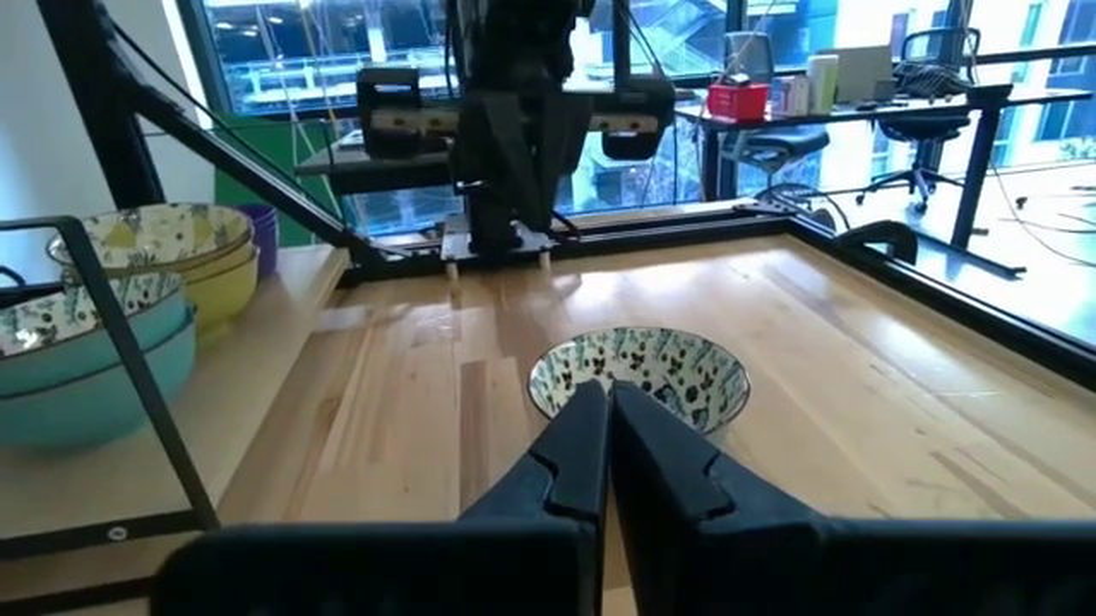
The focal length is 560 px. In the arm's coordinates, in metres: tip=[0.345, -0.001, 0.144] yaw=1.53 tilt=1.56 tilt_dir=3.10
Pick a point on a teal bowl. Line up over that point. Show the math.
Teal bowl: pixel (81, 413)
Going straight down, the gripper lands: below the picture
Gap right in the picture ≈ -0.243 m
Gap up in the picture ≈ 0.131 m
Picture right, in the arm's axes = (cos(yaw), sin(yaw)) = (cos(1.53), sin(1.53)) = (0.041, 0.999)
Picture up, in the arm's axes = (-sin(yaw), cos(yaw)) = (-0.999, 0.041)
Move = gap right × picture right + gap up × picture up = -0.243 × (0.041, 0.999) + 0.131 × (-0.999, 0.041) = (-0.141, -0.237) m
Target = tip + move = (0.345, -0.001) + (-0.141, -0.237) = (0.204, -0.238) m
Distance to move = √((-0.141)² + (-0.237)²) = 0.276 m
Lined up before the move (within 0.02 m)? 0.276 ≥ 0.02, so no
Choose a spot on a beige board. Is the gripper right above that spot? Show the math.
Beige board: pixel (903, 421)
Going straight down, the gripper lands: below the picture
Gap right in the picture ≈ 0.193 m
Gap up in the picture ≈ 0.203 m
Picture right, in the arm's axes = (cos(yaw), sin(yaw)) = (cos(1.53), sin(1.53)) = (0.041, 0.999)
Picture up, in the arm's axes = (-sin(yaw), cos(yaw)) = (-0.999, 0.041)
Move = gap right × picture right + gap up × picture up = 0.193 × (0.041, 0.999) + 0.203 × (-0.999, 0.041) = (-0.195, 0.201) m
Target = tip + move = (0.345, -0.001) + (-0.195, 0.201) = (0.150, 0.200) m
Distance to move = √((-0.195)² + 0.201²) = 0.280 m
Lined up (within 0.02 m)? 0.280 ≥ 0.02, so no
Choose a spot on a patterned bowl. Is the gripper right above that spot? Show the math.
Patterned bowl: pixel (687, 370)
Going straight down, the gripper lands: below the picture
Gap right in the picture ≈ 0.060 m
Gap up in the picture ≈ 0.213 m
Picture right, in the arm's axes = (cos(yaw), sin(yaw)) = (cos(1.53), sin(1.53)) = (0.041, 0.999)
Picture up, in the arm's axes = (-sin(yaw), cos(yaw)) = (-0.999, 0.041)
Move = gap right × picture right + gap up × picture up = 0.060 × (0.041, 0.999) + 0.213 × (-0.999, 0.041) = (-0.210, 0.069) m
Target = tip + move = (0.345, -0.001) + (-0.210, 0.069) = (0.135, 0.068) m
Distance to move = √((-0.210)² + 0.069²) = 0.221 m
Lined up (within 0.02 m)? 0.221 ≥ 0.02, so no
